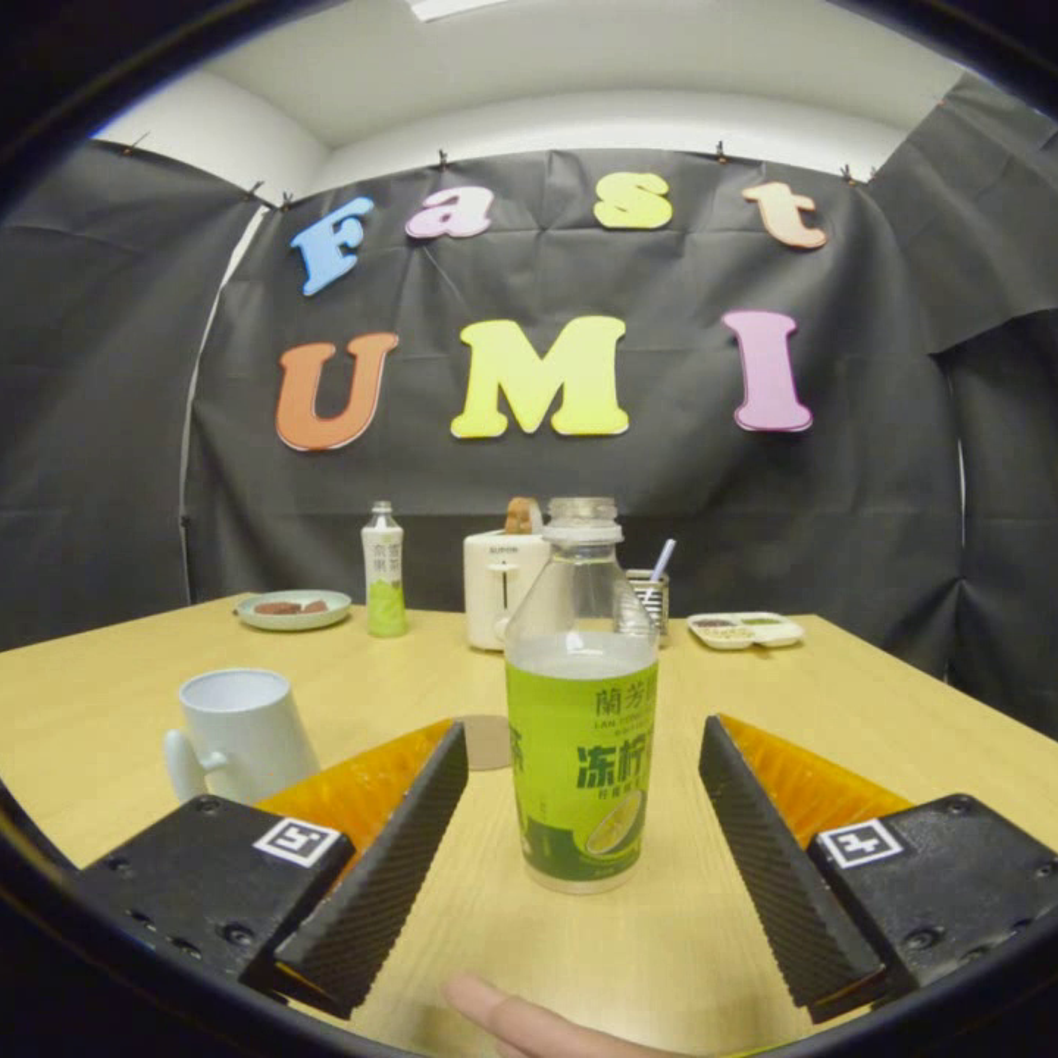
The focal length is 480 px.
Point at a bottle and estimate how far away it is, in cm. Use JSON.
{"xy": [582, 634], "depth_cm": 15.9}
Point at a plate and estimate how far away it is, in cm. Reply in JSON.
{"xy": [281, 622], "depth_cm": 59.2}
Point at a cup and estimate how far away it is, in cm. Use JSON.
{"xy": [243, 754], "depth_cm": 17.5}
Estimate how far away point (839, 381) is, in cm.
80.3
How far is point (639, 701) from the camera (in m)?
0.160
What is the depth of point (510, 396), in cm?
87.2
